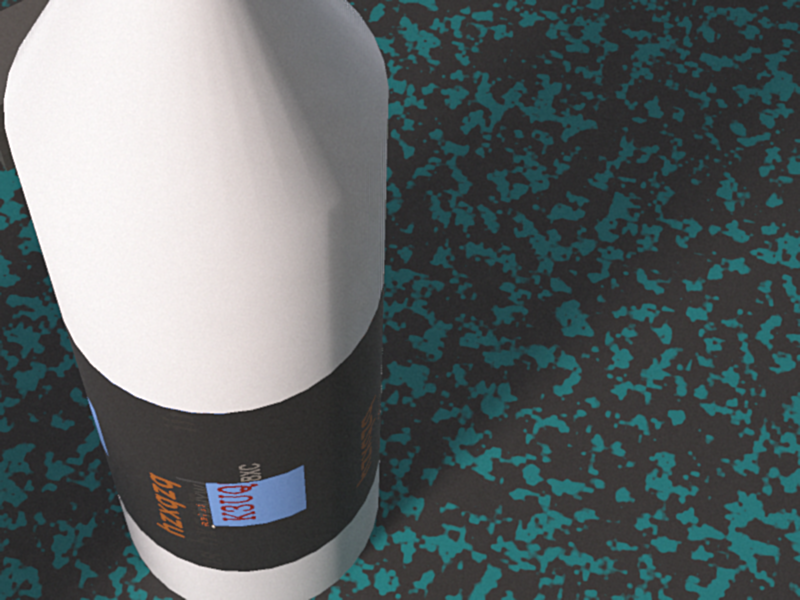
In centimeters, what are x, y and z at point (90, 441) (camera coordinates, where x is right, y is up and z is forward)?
(-10.9, -5.0, 60.5)

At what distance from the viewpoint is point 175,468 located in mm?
475

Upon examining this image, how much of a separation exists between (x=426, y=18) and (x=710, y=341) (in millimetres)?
181

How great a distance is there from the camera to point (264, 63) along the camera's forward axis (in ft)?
1.165

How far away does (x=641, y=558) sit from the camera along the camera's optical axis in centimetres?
58.8

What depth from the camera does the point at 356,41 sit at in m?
0.386

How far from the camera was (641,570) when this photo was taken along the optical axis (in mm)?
585

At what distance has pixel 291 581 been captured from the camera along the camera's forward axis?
1.825 ft

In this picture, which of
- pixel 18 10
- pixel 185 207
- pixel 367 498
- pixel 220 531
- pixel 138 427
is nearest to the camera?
pixel 185 207

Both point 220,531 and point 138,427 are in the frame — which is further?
point 220,531

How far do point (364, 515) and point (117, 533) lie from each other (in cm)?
9.0

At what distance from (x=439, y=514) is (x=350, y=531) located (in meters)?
0.048

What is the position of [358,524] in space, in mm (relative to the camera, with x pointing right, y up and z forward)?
(-14, -73, 561)

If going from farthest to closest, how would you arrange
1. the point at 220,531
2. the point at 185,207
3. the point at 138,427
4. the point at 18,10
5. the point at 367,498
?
the point at 18,10 > the point at 367,498 > the point at 220,531 > the point at 138,427 > the point at 185,207

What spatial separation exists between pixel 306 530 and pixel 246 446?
74mm

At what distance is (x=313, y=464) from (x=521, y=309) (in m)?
0.170

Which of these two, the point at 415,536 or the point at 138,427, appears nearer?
the point at 138,427

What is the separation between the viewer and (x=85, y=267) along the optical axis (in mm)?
391

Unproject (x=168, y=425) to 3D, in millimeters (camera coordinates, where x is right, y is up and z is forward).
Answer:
(-61, -33, 450)

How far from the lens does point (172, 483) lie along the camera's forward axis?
0.486 meters

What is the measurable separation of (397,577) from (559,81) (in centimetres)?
21.9

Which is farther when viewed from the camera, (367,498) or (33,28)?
(367,498)

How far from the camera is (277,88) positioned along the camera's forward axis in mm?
359
